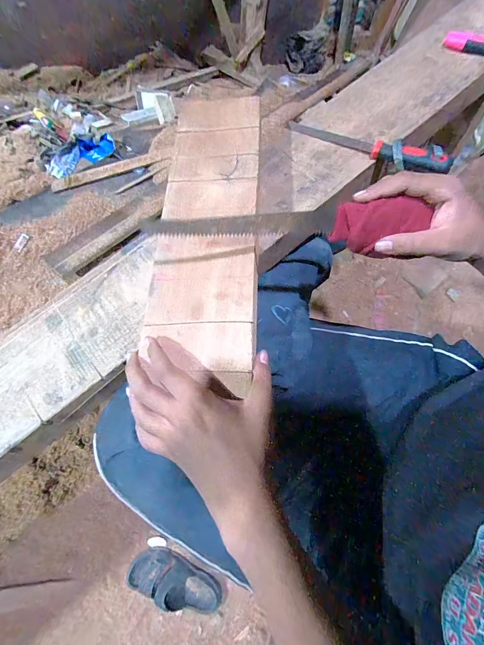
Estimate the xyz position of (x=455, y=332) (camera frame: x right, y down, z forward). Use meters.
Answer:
(0.812, 0.037, 1.125)

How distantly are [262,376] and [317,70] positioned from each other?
2.07 m

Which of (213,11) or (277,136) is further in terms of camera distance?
(213,11)

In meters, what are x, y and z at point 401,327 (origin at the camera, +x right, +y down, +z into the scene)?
(0.582, 0.019, 1.085)

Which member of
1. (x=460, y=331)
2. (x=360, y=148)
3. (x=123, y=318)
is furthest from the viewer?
(x=460, y=331)

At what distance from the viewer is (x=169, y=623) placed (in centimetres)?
87.1

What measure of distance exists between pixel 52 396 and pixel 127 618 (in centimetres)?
92.5

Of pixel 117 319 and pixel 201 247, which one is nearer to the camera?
pixel 201 247

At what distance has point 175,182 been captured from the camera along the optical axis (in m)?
0.38

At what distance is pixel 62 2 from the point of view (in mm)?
1349

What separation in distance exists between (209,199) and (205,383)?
8.89 inches

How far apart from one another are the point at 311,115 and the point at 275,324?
343mm

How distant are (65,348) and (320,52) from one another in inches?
78.54

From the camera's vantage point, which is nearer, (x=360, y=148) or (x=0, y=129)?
(x=360, y=148)

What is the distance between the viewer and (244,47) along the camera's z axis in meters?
1.31

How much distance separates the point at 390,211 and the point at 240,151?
0.21m

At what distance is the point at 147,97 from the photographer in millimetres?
1145

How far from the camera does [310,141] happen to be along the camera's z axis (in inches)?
18.05

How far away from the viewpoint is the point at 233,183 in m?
0.37

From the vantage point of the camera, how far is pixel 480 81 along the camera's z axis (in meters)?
0.47

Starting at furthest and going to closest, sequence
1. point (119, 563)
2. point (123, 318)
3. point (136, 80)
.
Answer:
point (136, 80), point (119, 563), point (123, 318)

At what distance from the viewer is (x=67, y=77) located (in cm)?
140.3

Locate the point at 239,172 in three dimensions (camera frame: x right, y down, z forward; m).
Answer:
(-0.003, -0.192, 0.378)
